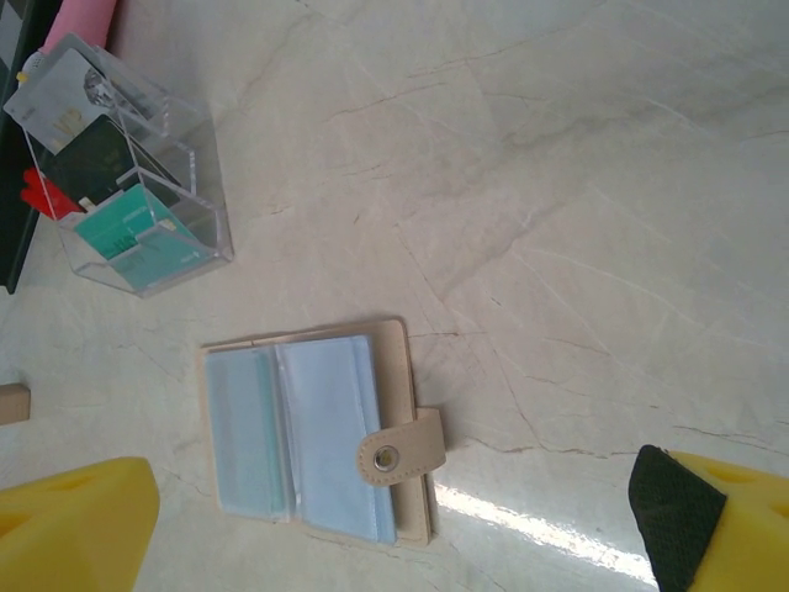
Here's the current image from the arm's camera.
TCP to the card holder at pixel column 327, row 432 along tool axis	0.116 m
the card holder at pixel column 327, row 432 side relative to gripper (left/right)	Left
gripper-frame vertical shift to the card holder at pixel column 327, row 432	Down 0.092 m
